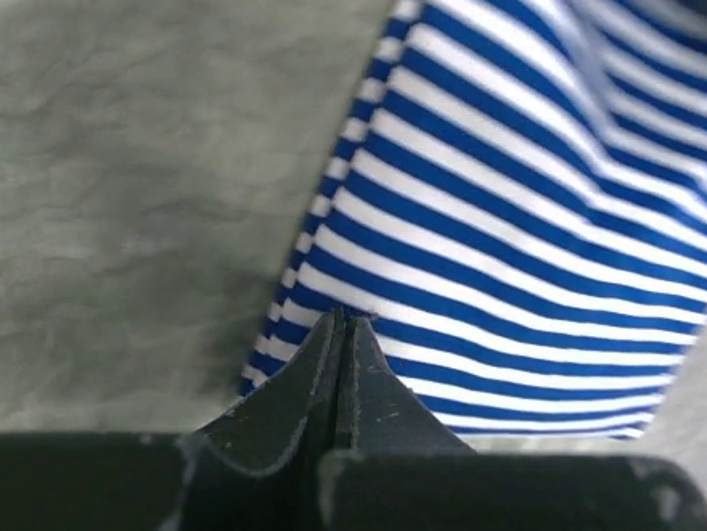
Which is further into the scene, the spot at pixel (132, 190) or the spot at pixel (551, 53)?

the spot at pixel (551, 53)

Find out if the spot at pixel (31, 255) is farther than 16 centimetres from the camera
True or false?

false

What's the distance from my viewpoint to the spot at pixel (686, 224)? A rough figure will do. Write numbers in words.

twenty-one centimetres

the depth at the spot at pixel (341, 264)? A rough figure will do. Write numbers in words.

sixteen centimetres

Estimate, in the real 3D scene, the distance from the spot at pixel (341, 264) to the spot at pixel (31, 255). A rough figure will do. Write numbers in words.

seven centimetres

